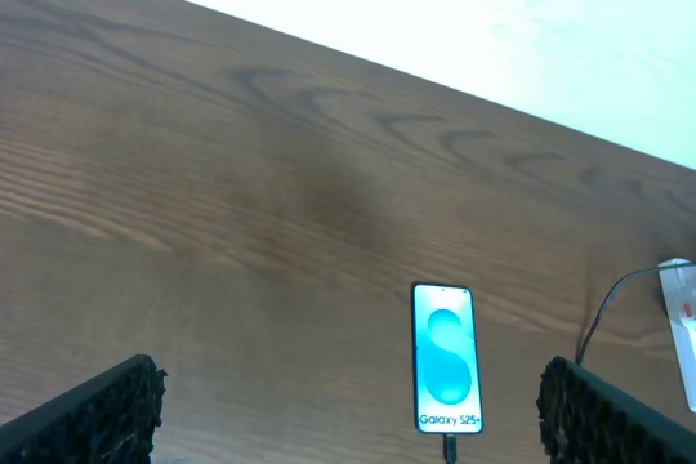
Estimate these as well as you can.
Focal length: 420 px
> Quick question, how long is the phone?
16.0 centimeters
> From this vantage point, how far off is the phone?
46.7 centimeters
